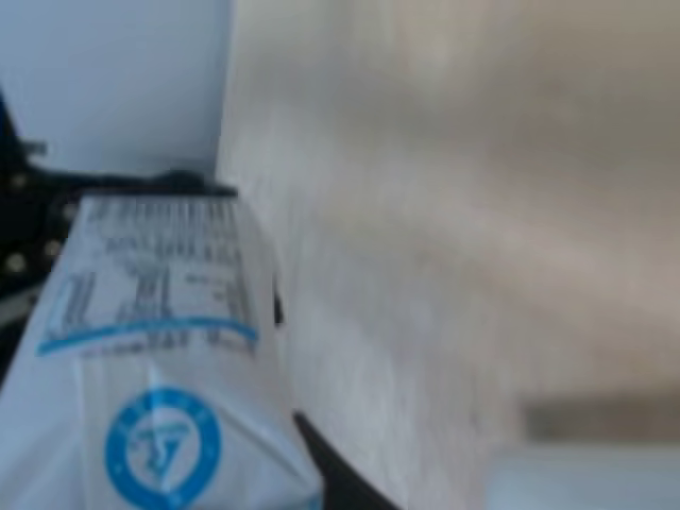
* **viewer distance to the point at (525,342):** 250mm.
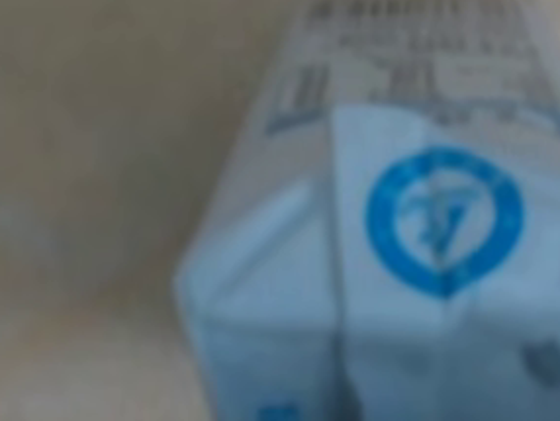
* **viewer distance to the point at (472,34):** 157mm.
